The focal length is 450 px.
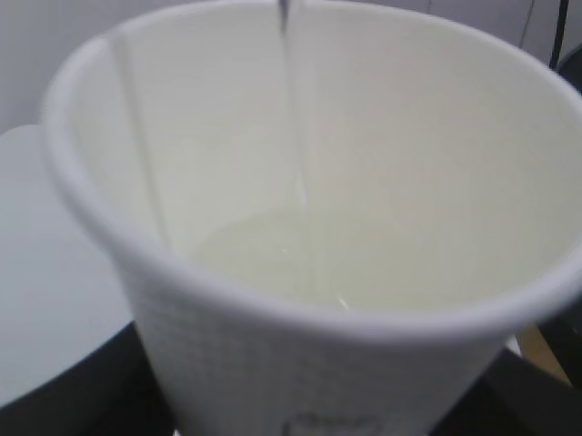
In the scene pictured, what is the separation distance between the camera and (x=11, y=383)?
306 millimetres

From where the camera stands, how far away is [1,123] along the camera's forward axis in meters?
0.54

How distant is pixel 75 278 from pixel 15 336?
6.2cm

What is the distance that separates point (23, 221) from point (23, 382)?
7.15 inches

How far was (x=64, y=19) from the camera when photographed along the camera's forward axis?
1.677 feet

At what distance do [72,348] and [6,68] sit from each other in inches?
14.15

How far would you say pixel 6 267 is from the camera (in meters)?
0.39

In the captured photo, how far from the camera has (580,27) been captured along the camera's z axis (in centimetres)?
66.4

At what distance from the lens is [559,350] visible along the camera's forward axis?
12.47 inches

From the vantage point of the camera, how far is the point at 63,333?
33.7cm

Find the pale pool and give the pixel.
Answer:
(291, 263)

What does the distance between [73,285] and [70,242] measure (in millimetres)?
53

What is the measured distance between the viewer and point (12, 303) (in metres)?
0.36

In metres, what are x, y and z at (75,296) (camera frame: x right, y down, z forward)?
(-0.174, 0.076, 0.365)

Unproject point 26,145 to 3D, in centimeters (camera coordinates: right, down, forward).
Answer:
(-31.8, -6.9, 54.3)
